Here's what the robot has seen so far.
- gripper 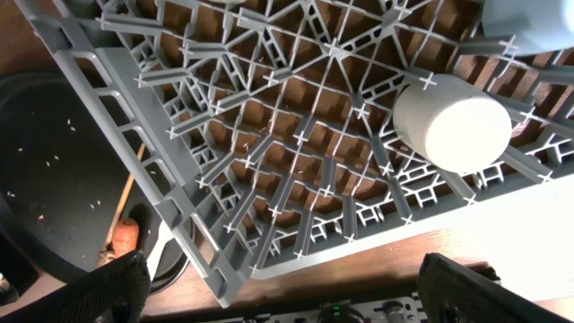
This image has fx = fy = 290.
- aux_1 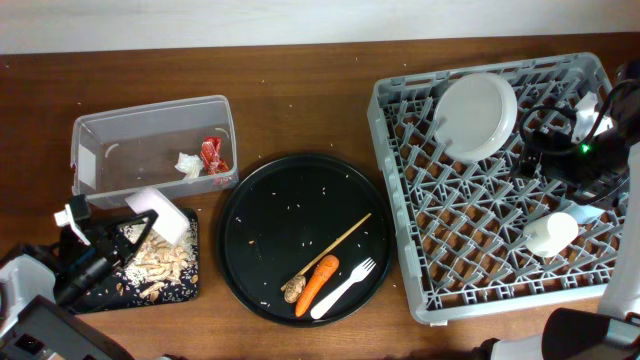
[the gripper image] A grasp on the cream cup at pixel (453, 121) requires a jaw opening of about 63 mm.
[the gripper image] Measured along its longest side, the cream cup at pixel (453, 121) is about 98 mm.
